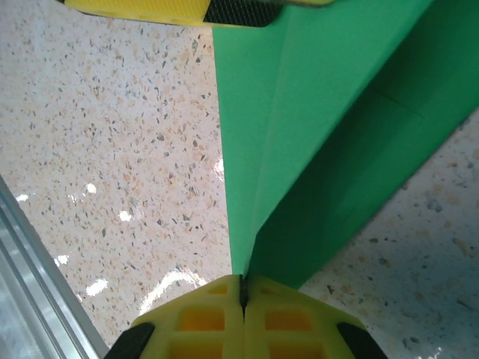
Lining up with the green paper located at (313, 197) — what's the left/right and up/down move for the gripper?
2.1 centimeters right and 2.8 centimeters up in the gripper's frame.
Along the gripper's forward direction, how far do the fingertips have left to the green paper?
Still 1.1 centimeters.
